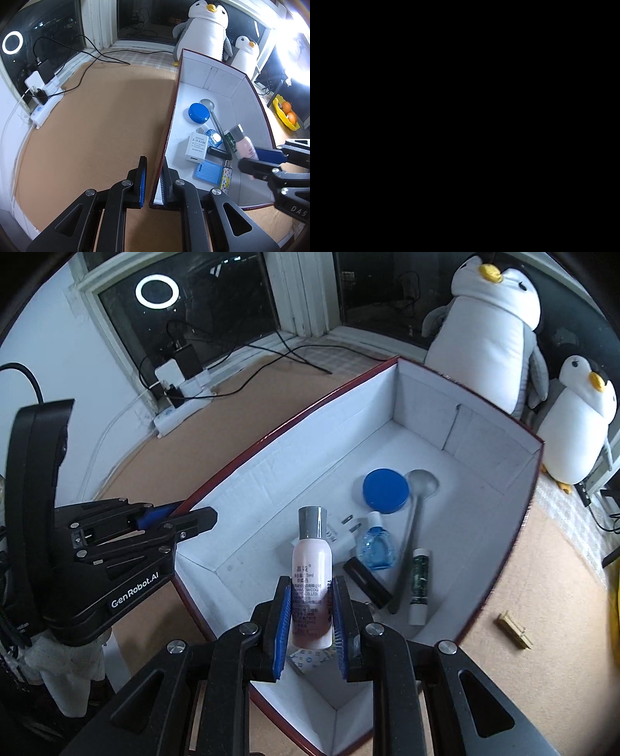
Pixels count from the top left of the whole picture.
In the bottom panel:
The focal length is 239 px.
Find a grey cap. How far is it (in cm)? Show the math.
Position in the image: (312, 523)
Edges: (312, 506), (313, 538)
Apparent span = sqrt((313 - 312)^2 + (538 - 506)^2) = 32 px
Real span ≈ 1.7 cm
Depth = focal length * real span / apparent span = 239 * 1.7 / 32 = 12.7 cm
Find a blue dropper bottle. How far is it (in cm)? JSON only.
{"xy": [375, 549], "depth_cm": 20.9}
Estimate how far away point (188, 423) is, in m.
0.363
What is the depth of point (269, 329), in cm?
45.5
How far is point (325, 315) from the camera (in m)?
0.419
